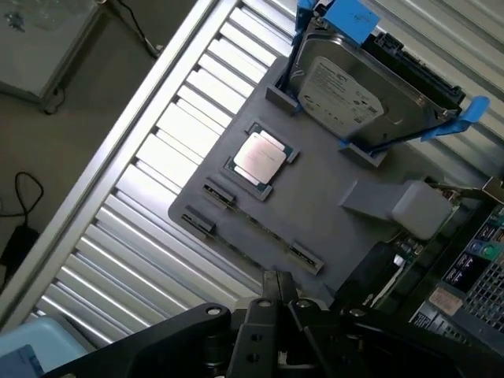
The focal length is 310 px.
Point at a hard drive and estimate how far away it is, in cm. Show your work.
Pixel: (368, 92)
Edges: (303, 39), (422, 130)
Span in the image = sqrt((422 - 303)^2 + (130 - 39)^2) = 150 px
True span: about 9.7 cm
Distance from the camera = focal length * true span / span in the image = 310 * 9.7 / 150 = 20.0 cm
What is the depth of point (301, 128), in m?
0.32
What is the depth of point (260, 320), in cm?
9.6
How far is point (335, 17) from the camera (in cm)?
16.6
